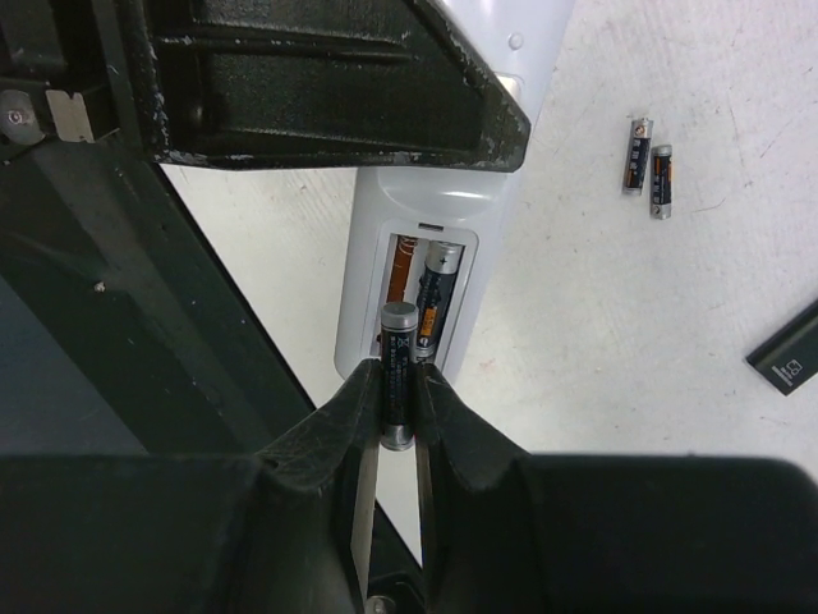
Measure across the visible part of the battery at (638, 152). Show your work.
Real size ≈ 4.1 cm
Edge pixels: (633, 193), (643, 118)
Size in pixels = sqrt((643 - 633)^2 + (193 - 118)^2) = 76 px
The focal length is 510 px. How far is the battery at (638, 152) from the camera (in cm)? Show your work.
Depth = focal length * real size / size in pixels = 510 * 4.1 / 76 = 27.5 cm
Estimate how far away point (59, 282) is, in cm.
33.4
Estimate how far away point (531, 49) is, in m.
0.110
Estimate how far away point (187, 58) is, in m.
0.098
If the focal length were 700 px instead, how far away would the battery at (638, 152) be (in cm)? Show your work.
Depth = focal length * real size / size in pixels = 700 * 4.1 / 76 = 37.8 cm
